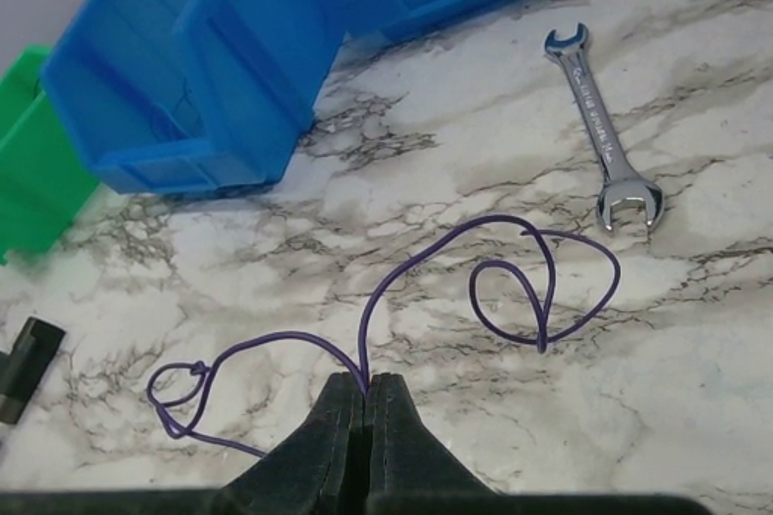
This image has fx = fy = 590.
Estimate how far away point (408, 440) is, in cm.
9.7
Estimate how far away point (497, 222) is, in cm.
30.3
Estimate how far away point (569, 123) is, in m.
0.311
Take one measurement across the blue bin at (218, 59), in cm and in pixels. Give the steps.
Actual size ≈ 19.0 cm
Edge pixels: (43, 69), (328, 69)
Size in pixels = 328 - 43 = 285 px
